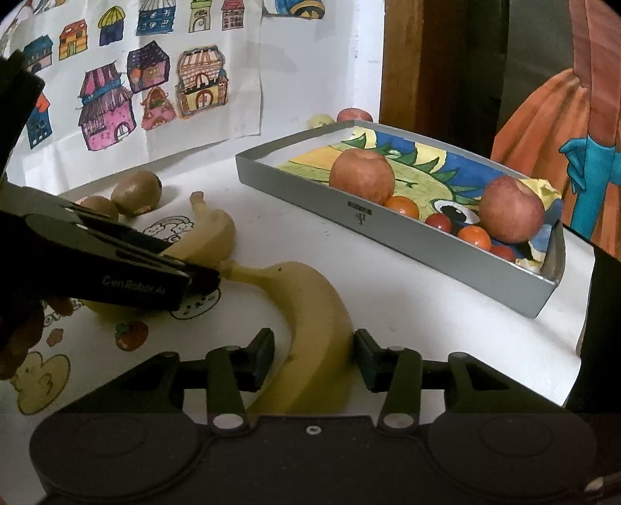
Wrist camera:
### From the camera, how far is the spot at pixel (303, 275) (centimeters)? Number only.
17

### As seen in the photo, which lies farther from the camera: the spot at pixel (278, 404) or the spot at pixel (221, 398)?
spot at pixel (278, 404)

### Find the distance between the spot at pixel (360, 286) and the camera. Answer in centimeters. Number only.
21

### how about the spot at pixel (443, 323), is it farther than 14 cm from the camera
yep

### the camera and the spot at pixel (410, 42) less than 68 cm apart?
yep

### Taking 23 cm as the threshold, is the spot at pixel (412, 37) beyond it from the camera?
yep

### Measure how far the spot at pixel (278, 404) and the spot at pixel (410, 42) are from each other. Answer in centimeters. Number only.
55

